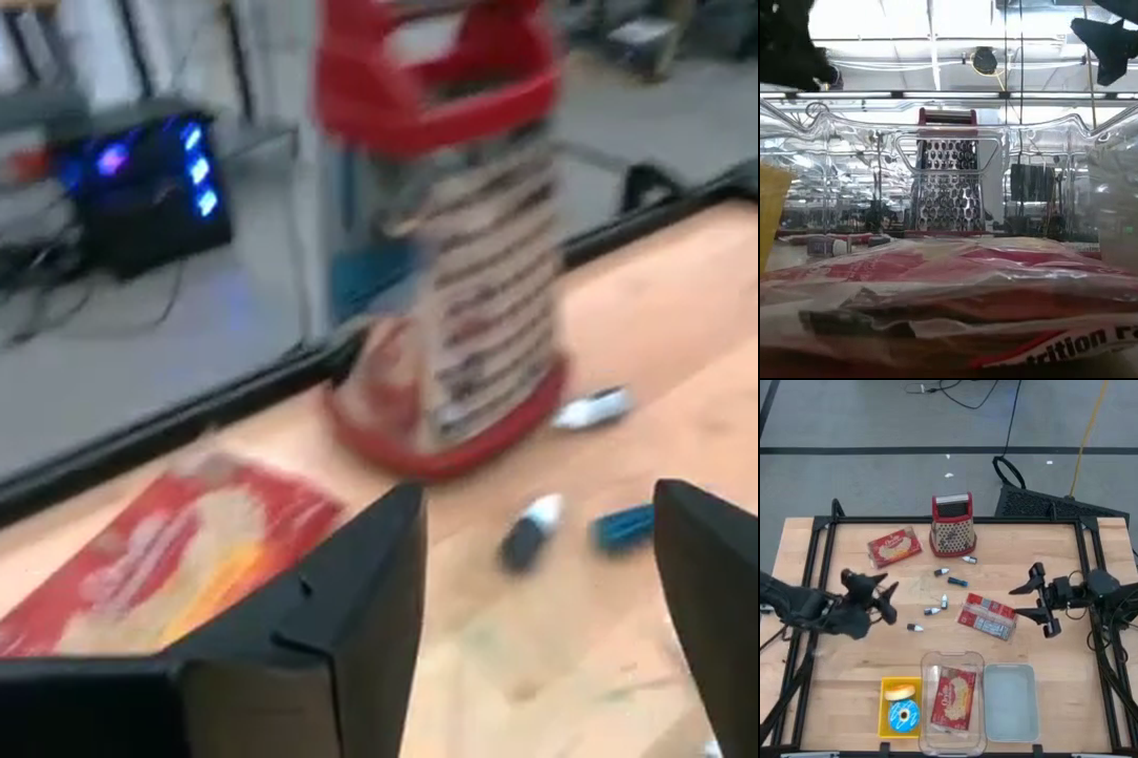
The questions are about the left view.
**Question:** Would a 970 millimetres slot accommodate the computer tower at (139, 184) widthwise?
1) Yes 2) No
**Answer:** 1

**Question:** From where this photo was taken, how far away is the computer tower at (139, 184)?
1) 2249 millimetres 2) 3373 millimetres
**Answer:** 1

